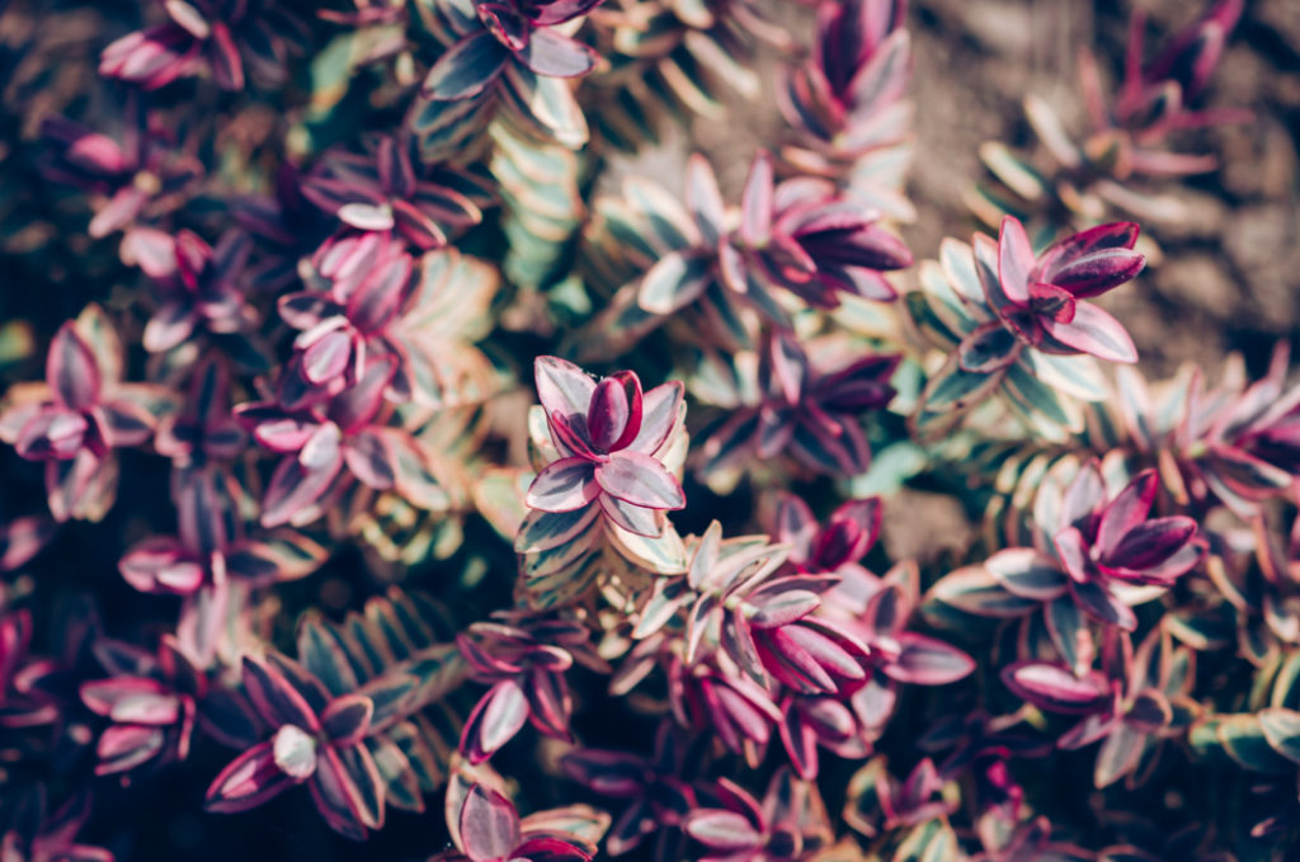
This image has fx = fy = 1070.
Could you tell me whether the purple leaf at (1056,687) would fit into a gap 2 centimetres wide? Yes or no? yes
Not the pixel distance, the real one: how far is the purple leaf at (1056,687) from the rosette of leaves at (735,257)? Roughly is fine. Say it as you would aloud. eleven centimetres
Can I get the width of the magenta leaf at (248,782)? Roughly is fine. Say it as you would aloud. one centimetre
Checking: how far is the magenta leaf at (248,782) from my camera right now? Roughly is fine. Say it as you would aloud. twenty centimetres
